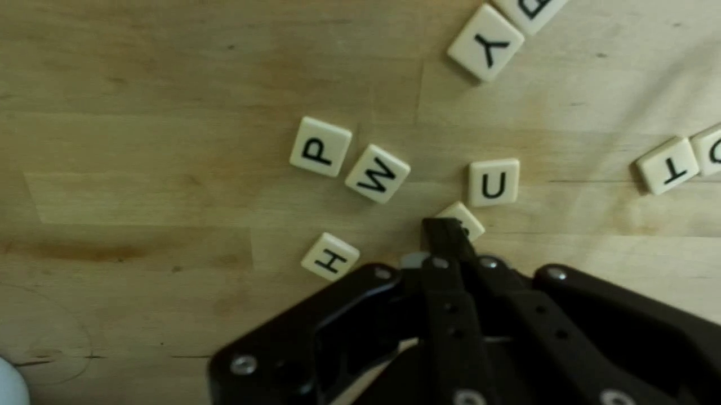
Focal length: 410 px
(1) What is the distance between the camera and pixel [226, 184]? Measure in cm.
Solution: About 16 cm.
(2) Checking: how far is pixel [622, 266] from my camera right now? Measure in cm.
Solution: About 19 cm.
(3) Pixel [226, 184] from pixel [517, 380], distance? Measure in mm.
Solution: About 122 mm.
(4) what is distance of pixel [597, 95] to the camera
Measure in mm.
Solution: About 150 mm.
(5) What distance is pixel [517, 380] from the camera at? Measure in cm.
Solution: About 8 cm.
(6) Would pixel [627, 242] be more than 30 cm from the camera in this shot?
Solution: No.
